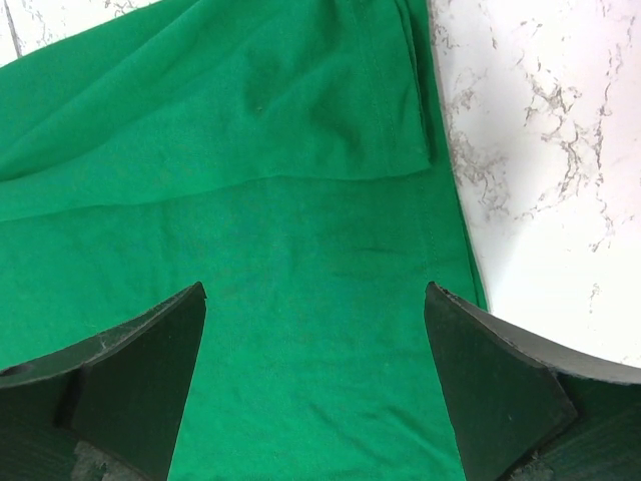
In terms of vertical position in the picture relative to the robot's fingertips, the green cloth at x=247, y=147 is further up.
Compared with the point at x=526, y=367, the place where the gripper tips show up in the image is higher.
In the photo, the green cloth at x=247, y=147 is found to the left of the gripper.
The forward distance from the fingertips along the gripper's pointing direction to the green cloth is 9 centimeters.
